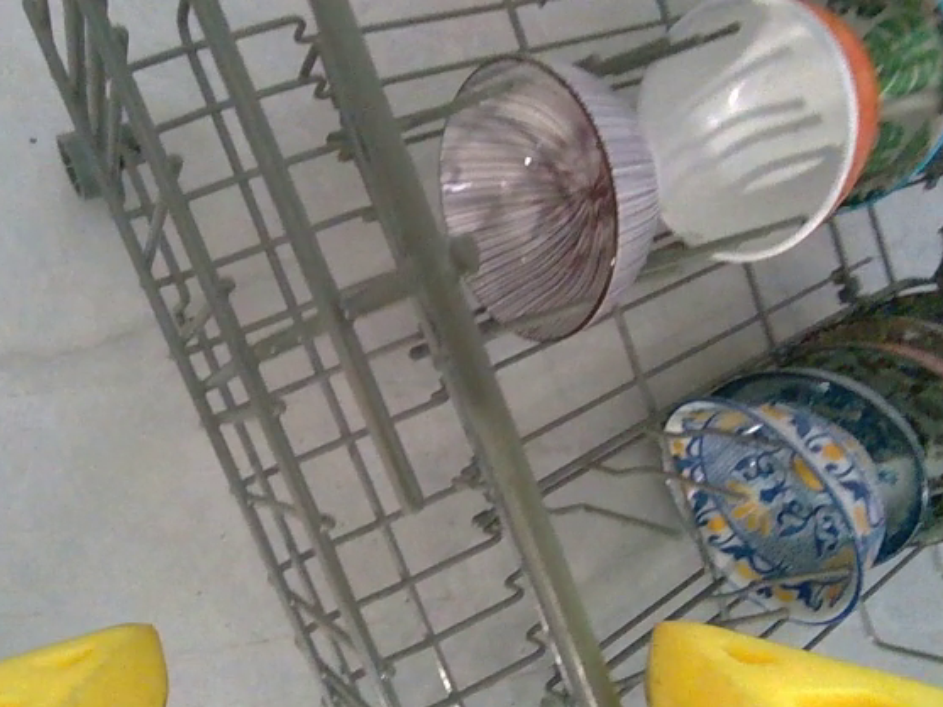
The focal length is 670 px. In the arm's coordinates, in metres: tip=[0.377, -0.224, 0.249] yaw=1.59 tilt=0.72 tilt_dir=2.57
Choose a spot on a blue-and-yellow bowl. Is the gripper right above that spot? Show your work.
Blue-and-yellow bowl: pixel (774, 499)
Spot straight below the gripper: (180, 547)
Error right in the image ~ 0.257 m
Error up in the image ~ 0.017 m
Image right, in the arm's axes = (cos(yaw), sin(yaw)) = (cos(1.59), sin(1.59)) = (-0.019, 1.000)
Image up, in the arm's axes = (-sin(yaw), cos(yaw)) = (-1.000, -0.019)
Move = error right * image right + error up * image up = 0.257 * (-0.019, 1.000) + 0.017 * (-1.000, -0.019) = (-0.022, 0.257) m
Goal = tip + move = (0.377, -0.224) + (-0.022, 0.257) = (0.355, 0.033) m
Length of the move = sqrt((-0.022)**2 + 0.257**2) = 0.258 m
Lined up (within 0.02 m)? 0.258 >= 0.02, so no
